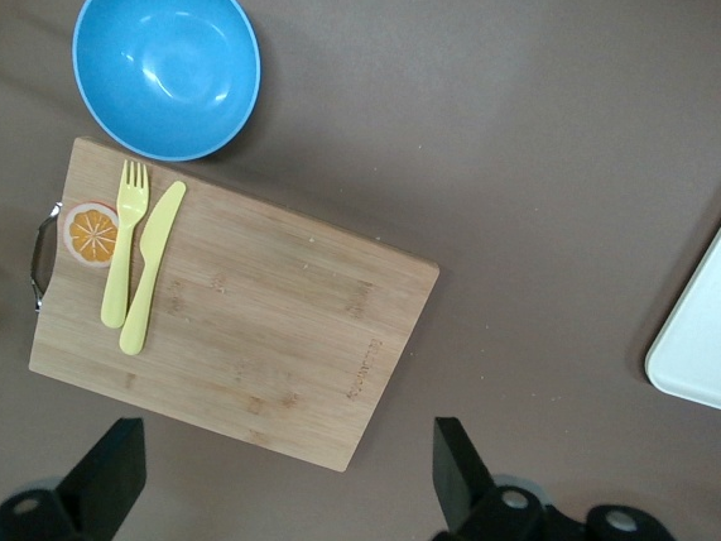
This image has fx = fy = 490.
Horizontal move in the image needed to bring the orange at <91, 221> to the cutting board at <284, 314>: right.
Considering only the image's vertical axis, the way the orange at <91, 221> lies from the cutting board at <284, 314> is up.
